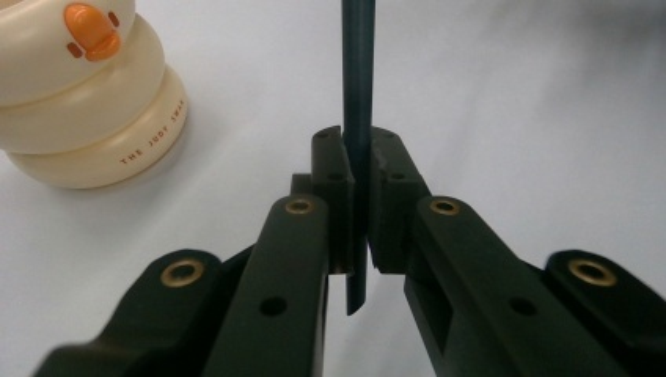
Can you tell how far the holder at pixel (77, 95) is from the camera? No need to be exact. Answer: It's about 15 centimetres away.
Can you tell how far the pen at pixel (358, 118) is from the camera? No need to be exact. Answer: It's about 10 centimetres away.
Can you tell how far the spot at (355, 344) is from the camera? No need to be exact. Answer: It's about 15 centimetres away.
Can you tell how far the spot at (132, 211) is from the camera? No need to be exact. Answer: It's about 19 centimetres away.
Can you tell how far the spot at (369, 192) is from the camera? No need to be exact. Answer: It's about 10 centimetres away.
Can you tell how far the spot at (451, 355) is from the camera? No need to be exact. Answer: It's about 6 centimetres away.
